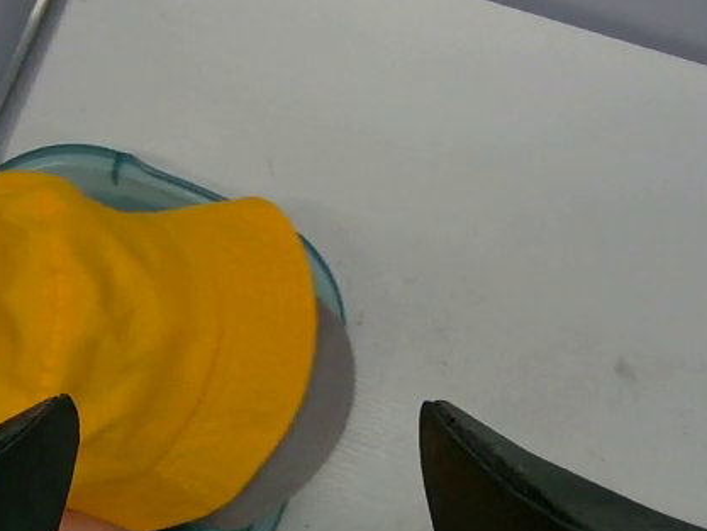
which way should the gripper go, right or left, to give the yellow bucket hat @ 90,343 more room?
right

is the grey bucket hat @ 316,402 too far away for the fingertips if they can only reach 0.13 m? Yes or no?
yes

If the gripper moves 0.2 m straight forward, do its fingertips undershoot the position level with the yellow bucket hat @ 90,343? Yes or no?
no

